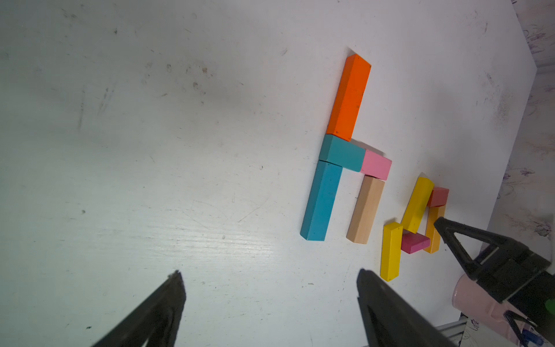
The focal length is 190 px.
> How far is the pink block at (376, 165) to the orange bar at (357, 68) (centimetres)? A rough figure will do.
12 cm
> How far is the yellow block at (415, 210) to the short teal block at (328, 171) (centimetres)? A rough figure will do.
21 cm
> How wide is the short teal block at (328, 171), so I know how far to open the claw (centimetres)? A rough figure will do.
3 cm
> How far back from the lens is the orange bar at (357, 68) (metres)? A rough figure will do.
0.22 m
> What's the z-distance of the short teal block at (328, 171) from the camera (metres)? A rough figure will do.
0.23 m
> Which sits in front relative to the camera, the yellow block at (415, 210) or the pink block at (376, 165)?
the pink block
